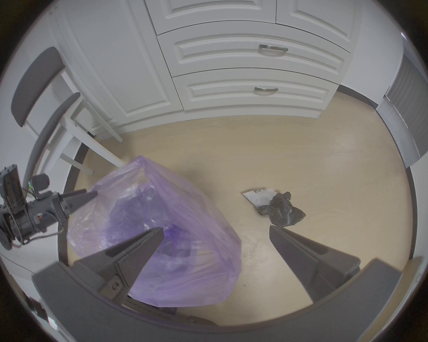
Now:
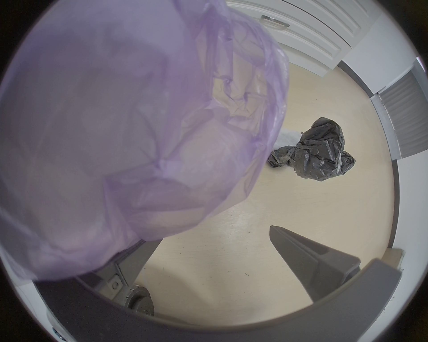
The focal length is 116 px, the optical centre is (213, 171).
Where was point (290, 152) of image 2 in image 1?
[266, 208]
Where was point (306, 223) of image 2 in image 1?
hidden
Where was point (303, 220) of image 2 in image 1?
hidden
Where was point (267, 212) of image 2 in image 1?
[257, 244]
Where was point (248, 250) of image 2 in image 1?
[244, 268]
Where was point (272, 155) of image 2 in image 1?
[258, 209]
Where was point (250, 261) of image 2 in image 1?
[246, 276]
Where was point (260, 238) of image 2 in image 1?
[252, 260]
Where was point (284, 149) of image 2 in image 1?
[263, 207]
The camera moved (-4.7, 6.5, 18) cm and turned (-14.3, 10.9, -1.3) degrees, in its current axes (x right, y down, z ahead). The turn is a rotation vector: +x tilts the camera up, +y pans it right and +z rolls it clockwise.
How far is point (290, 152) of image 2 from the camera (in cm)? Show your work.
Same point in image 1: (266, 208)
Lens distortion: too large to triangulate
Depth ≈ 18.6 cm
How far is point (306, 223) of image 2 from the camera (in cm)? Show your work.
Same point in image 1: hidden, so can't triangulate
Depth ≈ 23.9 cm
